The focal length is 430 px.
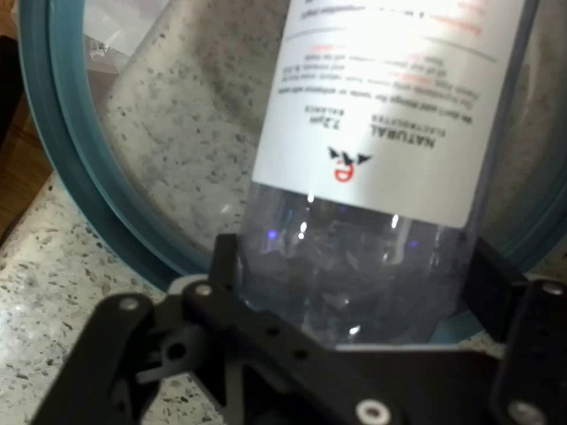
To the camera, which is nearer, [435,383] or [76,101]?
[435,383]

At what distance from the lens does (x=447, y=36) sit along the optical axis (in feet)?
0.388

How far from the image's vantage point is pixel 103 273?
0.656 feet

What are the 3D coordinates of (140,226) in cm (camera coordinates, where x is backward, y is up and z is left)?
(-18.8, -0.6, 6.3)

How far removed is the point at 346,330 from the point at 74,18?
163mm

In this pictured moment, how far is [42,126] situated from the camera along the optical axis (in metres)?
0.172

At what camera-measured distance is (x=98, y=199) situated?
0.599ft

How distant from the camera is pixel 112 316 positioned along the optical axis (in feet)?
0.336

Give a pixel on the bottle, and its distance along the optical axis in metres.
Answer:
(378, 118), 0.121 metres

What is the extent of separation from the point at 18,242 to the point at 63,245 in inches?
0.76

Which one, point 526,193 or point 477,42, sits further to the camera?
point 526,193

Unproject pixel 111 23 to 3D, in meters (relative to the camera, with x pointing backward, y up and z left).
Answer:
(-0.695, 0.306, 0.280)

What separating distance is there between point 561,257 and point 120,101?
8.89 inches

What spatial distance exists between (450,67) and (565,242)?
0.485ft

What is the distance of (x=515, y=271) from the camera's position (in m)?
0.133

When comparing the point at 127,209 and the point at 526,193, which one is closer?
the point at 127,209

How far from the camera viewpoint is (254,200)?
14.2 centimetres

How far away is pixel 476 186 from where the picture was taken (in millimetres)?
132
